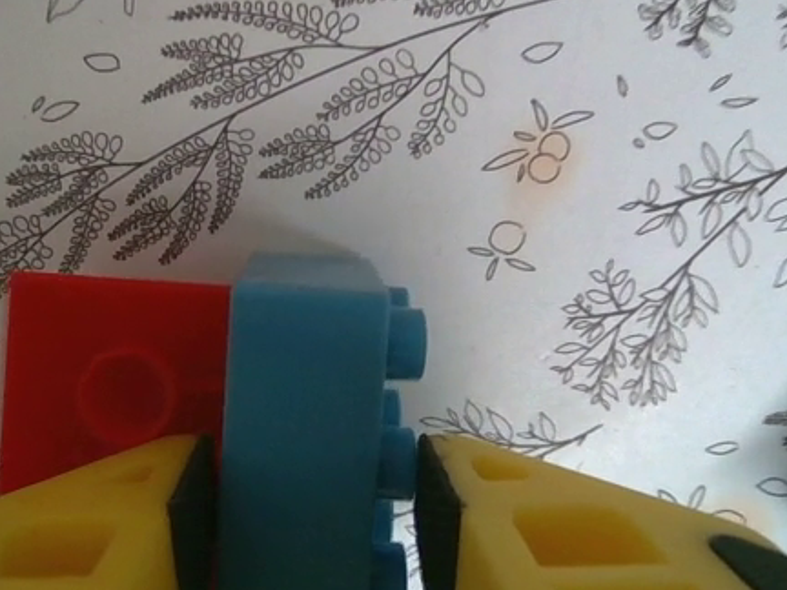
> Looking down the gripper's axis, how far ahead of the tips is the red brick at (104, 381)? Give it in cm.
0.7 centimeters.
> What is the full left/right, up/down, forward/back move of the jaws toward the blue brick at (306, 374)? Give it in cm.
The move is 0.1 centimeters left, 1.8 centimeters up and 0.3 centimeters back.
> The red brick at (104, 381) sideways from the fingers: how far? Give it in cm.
Roughly 2.9 centimeters left for the red brick at (104, 381).
